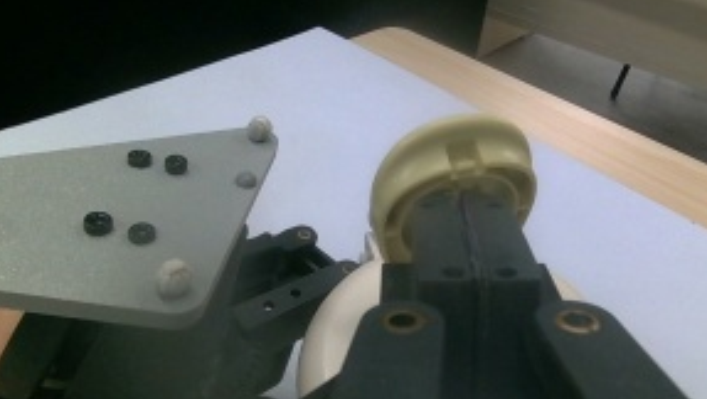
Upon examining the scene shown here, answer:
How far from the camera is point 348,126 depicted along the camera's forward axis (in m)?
0.408

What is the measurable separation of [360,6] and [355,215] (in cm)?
82.6

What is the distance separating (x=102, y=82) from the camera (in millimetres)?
779

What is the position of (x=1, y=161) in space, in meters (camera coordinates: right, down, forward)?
(-0.063, -0.007, 0.102)

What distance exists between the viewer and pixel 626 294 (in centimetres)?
27.3

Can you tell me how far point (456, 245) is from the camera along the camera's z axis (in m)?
0.084

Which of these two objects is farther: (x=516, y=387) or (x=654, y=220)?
(x=654, y=220)

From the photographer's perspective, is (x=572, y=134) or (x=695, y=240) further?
(x=572, y=134)

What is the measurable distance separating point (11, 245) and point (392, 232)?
6.1 cm

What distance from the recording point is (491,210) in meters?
0.093

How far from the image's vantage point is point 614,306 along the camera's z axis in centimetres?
26.7

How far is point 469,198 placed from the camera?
0.098 meters

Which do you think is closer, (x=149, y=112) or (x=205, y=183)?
(x=205, y=183)

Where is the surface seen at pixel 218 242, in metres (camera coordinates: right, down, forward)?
(-0.023, 0.008, 0.097)

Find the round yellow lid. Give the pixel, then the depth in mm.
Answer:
(454, 161), 102 mm

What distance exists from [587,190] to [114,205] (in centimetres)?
30.9

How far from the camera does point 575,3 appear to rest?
1.381m
